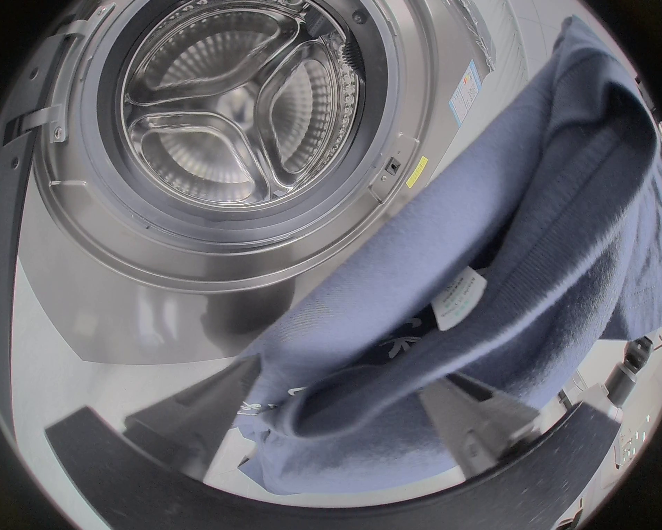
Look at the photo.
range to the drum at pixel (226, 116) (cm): 27.6
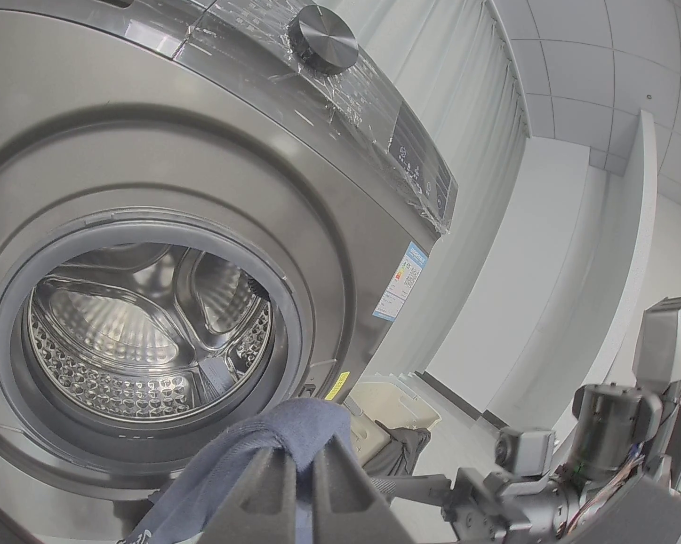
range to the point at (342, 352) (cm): 32.1
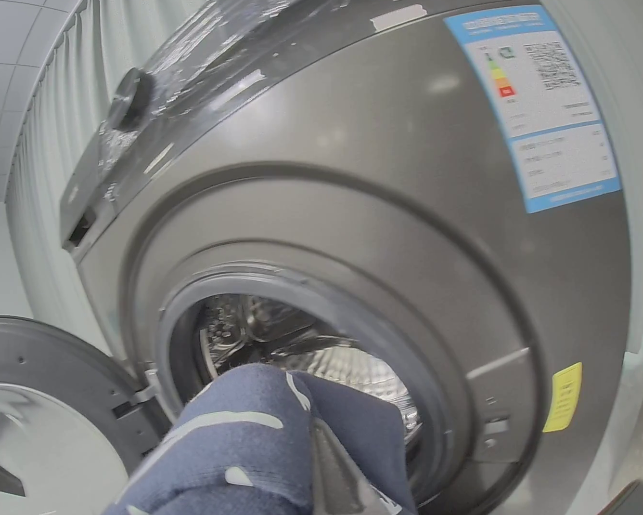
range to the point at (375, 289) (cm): 15.2
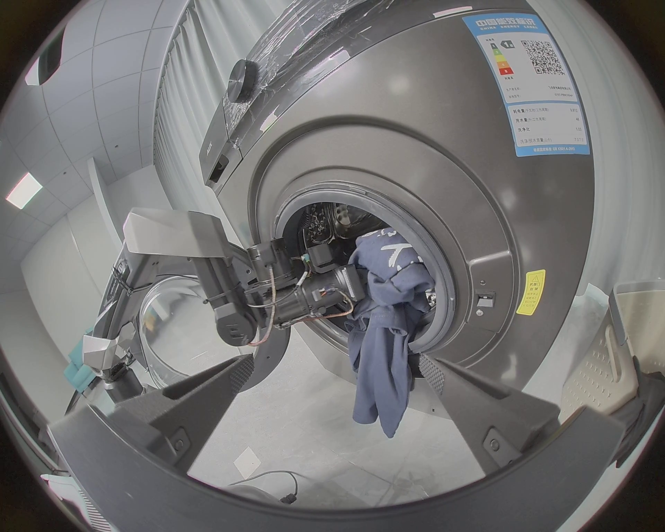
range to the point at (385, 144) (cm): 13.5
